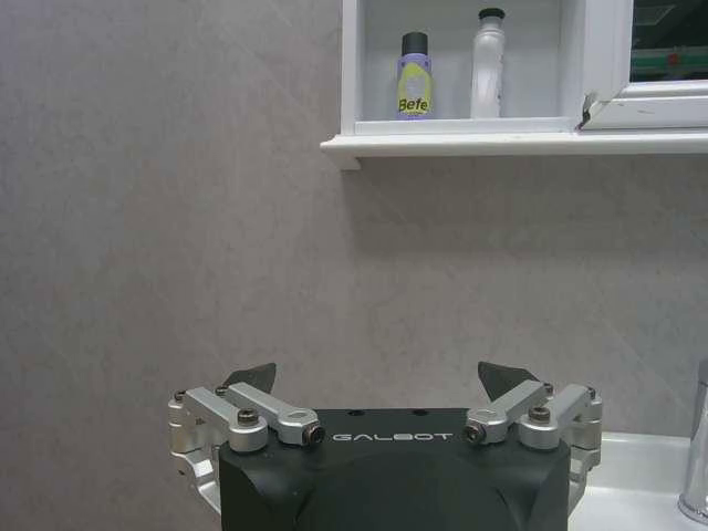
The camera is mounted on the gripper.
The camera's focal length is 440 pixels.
the yellow label @ (414, 87) depth value	0.548 meters
point (547, 365) depth value	0.608 meters
point (247, 284) depth value	0.667 meters
point (591, 114) depth value	0.474 meters
